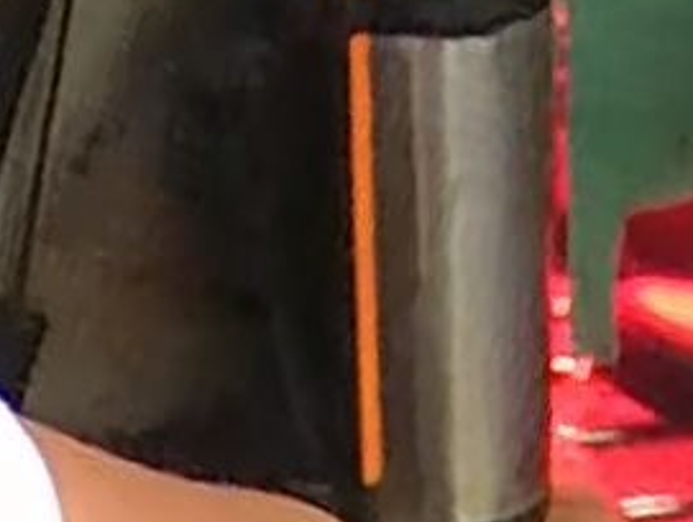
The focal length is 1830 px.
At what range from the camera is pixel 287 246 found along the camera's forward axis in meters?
0.673

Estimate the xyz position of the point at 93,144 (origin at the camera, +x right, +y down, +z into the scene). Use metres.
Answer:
(-0.102, -0.047, 0.740)

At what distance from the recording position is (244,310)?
70.9cm

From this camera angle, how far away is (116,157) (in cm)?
72.9

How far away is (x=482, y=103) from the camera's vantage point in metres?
0.625

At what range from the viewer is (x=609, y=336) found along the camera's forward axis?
33.14 inches

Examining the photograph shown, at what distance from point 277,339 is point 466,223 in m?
0.109

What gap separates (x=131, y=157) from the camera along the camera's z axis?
722 millimetres

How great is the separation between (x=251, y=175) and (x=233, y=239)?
0.112ft

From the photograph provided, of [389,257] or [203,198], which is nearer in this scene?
[389,257]

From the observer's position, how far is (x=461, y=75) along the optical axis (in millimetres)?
617

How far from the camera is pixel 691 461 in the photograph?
85.7 cm

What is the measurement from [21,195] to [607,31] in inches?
10.95

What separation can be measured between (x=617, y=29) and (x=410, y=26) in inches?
9.07

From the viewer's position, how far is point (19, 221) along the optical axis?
72.1 centimetres

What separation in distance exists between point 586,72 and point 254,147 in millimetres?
251

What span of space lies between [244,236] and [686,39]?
0.244m

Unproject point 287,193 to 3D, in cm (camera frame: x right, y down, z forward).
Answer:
(-2.1, -2.4, 65.8)

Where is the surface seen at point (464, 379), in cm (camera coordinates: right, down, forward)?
(4.2, 4.3, 65.7)
